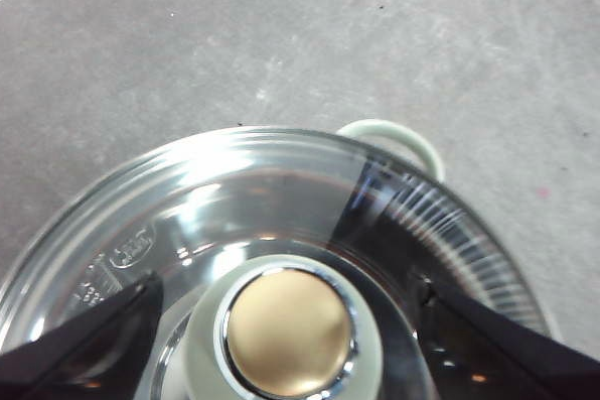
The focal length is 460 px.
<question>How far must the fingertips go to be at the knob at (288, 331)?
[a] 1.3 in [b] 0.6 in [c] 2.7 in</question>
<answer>b</answer>
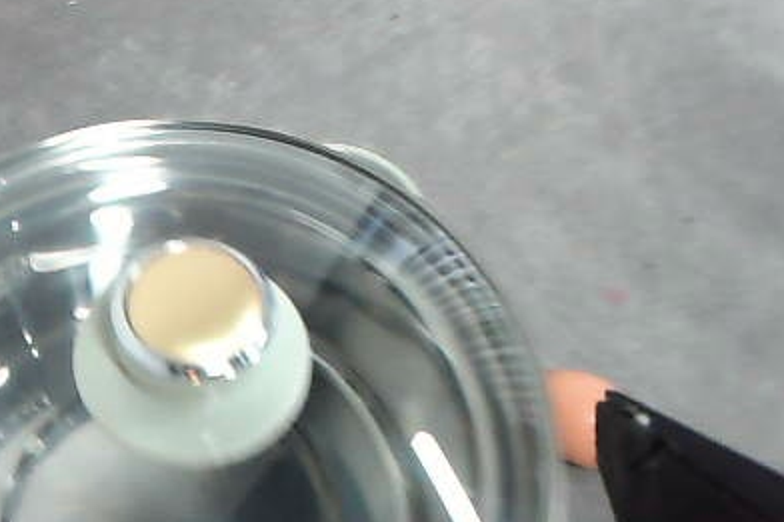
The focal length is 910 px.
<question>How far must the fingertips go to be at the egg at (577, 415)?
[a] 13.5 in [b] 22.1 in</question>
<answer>a</answer>
